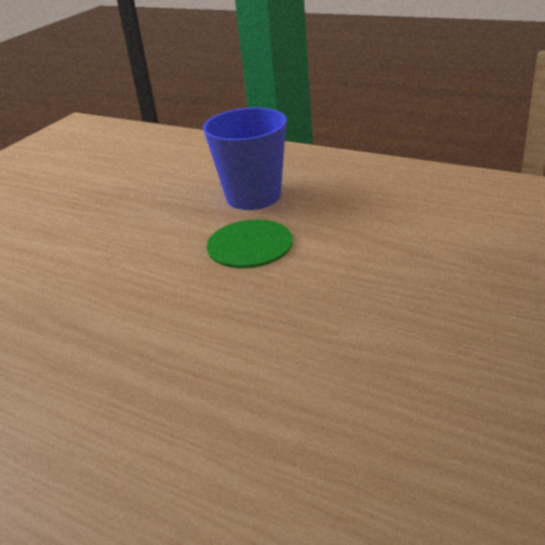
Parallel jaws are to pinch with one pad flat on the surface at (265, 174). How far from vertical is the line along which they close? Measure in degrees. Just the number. 81
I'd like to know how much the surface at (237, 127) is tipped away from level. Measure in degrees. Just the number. 81
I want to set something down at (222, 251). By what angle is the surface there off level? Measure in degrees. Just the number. 0
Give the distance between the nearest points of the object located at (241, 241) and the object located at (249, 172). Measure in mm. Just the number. 27
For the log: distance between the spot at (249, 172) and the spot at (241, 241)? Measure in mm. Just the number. 79
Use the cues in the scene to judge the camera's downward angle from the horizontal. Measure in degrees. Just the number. 34
